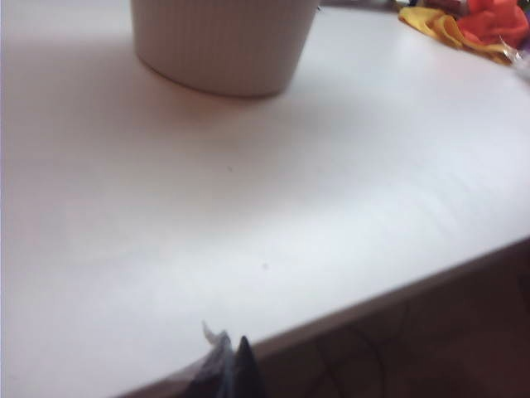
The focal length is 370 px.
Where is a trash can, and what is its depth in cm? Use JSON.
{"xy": [221, 46], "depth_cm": 35.9}
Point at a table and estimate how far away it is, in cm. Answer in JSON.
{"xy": [248, 215], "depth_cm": 28.2}
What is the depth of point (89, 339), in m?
0.192
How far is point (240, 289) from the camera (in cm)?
23.4
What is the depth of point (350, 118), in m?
0.438
